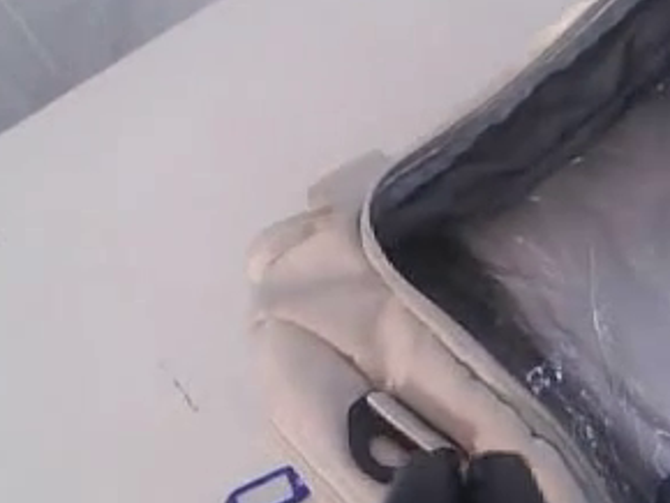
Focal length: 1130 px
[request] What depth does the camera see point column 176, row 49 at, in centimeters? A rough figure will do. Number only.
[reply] 83
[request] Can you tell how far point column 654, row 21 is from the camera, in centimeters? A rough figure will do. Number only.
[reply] 54
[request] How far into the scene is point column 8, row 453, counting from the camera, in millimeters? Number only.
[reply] 670
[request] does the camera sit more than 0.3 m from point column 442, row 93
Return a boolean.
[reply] true
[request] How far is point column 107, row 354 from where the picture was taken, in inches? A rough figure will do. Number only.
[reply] 27
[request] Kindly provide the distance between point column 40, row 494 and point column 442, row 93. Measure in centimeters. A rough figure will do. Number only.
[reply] 34
